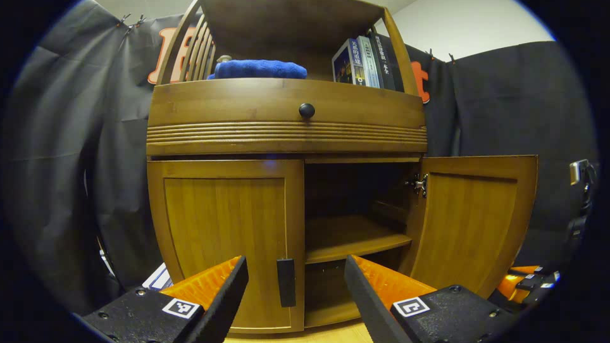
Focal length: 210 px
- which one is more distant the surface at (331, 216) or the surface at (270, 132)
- The surface at (331, 216)
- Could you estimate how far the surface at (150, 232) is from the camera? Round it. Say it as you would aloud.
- Fifty-four centimetres
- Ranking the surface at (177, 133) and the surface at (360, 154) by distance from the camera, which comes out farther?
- The surface at (360, 154)
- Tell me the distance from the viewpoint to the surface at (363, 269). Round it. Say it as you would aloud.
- Twelve centimetres
